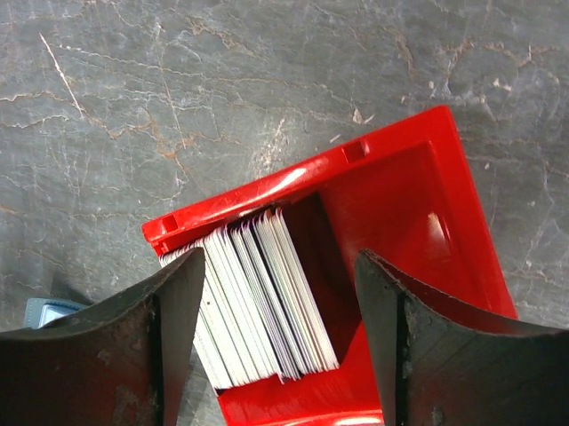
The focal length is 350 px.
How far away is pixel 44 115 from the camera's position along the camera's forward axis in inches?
10.61

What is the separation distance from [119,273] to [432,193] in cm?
24.0

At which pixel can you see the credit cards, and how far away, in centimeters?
(258, 293), 17.8 centimeters

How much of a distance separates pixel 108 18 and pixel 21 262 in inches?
8.89

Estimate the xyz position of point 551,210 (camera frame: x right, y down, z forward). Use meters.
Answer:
(0.143, -0.002, 0.183)

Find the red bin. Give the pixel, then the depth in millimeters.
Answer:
(400, 177), 201 millimeters

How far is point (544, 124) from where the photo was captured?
0.578ft

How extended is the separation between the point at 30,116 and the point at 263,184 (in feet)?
0.790

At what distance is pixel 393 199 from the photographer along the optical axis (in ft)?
0.670

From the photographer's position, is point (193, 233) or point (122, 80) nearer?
point (193, 233)

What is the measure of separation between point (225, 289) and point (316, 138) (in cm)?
10.4

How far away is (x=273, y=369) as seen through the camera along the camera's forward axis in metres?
0.187

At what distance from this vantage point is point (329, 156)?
0.440 ft

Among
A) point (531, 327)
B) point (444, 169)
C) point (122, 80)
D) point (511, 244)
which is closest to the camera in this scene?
point (531, 327)

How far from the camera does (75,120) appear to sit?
262 mm

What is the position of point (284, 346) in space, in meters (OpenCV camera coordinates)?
(0.001, 0.068, 0.179)

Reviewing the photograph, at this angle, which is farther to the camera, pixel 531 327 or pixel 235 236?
pixel 235 236

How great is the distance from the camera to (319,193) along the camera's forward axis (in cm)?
21.5

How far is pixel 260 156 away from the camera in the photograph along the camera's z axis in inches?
8.84
